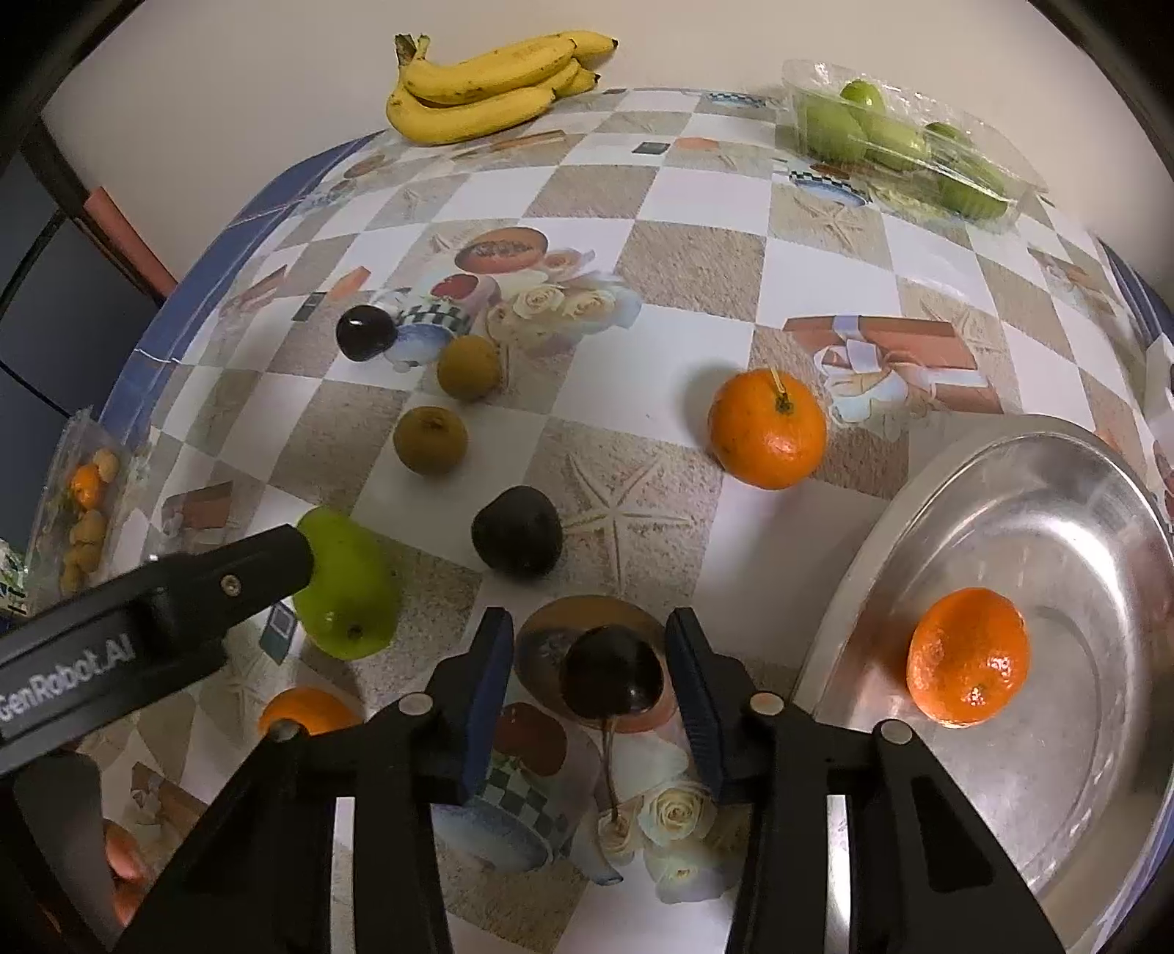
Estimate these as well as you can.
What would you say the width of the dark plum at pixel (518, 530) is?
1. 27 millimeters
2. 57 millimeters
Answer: 1. 27 millimeters
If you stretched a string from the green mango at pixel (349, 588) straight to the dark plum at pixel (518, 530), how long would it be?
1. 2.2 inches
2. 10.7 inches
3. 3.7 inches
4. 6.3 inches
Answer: 1. 2.2 inches
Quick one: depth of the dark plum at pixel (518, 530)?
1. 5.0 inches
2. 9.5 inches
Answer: 1. 5.0 inches
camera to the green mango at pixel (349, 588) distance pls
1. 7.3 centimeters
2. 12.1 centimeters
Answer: 2. 12.1 centimeters
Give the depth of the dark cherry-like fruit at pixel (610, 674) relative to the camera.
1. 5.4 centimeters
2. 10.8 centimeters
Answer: 2. 10.8 centimeters
